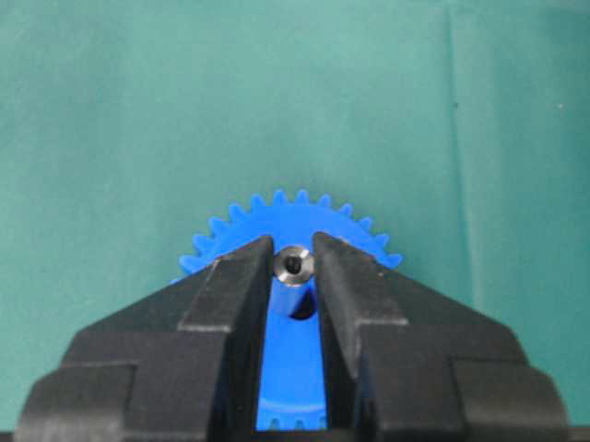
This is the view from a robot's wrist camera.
### Which object has the greater depth, the surface at [127, 359] or the surface at [224, 151]?
the surface at [224, 151]

### Of the surface at [317, 103] and the gear at [290, 354], which has the smaller depth?
the gear at [290, 354]

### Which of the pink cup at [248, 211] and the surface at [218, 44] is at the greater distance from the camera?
not in the image

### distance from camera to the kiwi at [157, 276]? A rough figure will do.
not visible

